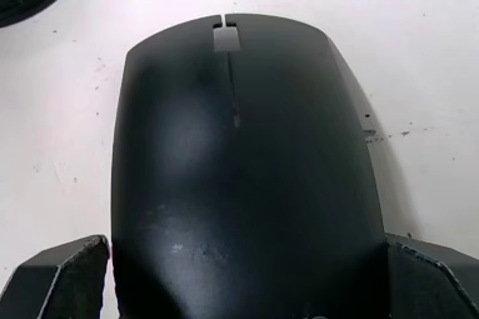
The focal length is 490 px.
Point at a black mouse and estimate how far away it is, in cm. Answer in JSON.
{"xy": [249, 253], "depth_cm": 9.1}
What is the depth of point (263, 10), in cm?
15.7
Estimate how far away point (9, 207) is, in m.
0.133
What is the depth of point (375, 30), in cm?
15.0
